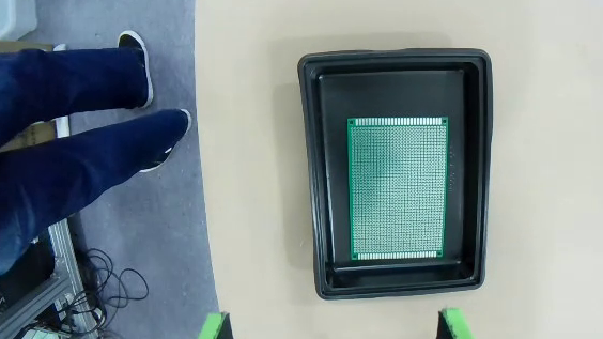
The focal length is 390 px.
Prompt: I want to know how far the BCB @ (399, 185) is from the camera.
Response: Roughly 30.9 centimeters.

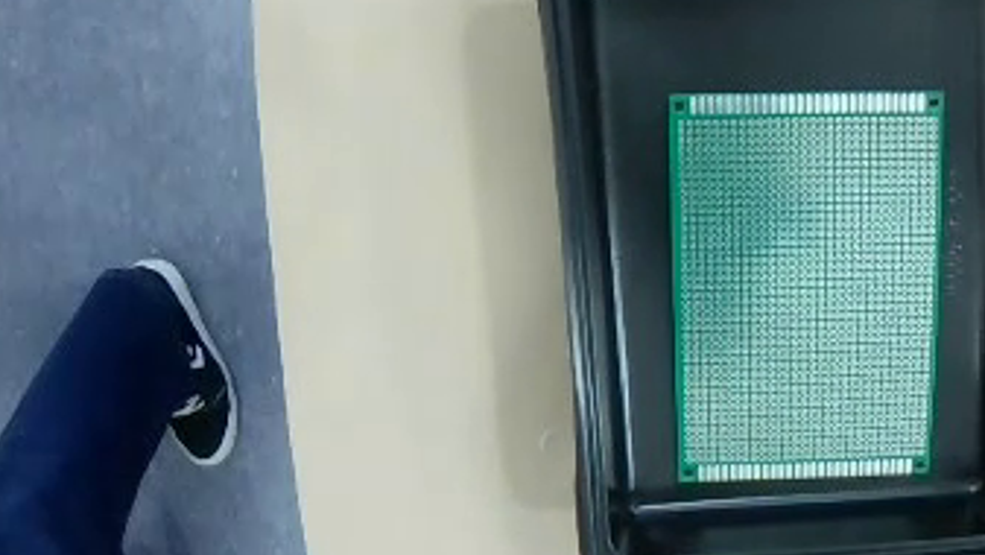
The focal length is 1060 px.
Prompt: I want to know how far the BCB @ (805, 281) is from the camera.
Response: Roughly 30.9 centimeters.

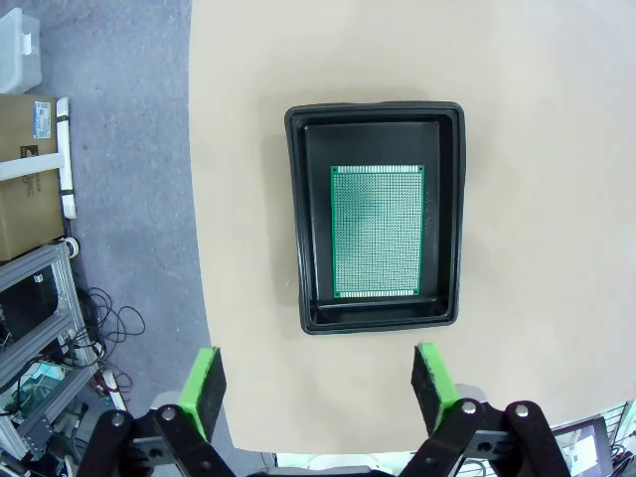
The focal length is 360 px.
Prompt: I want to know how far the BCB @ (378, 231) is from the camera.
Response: Roughly 30.9 centimeters.

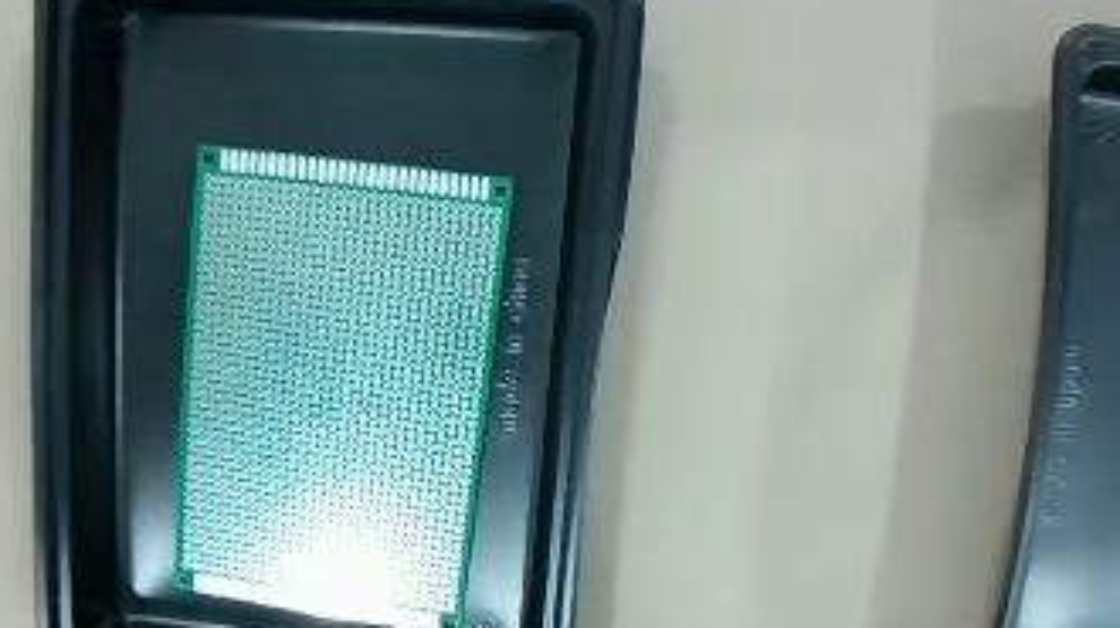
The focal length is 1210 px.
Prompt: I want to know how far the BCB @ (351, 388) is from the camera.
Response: Roughly 30.5 centimeters.

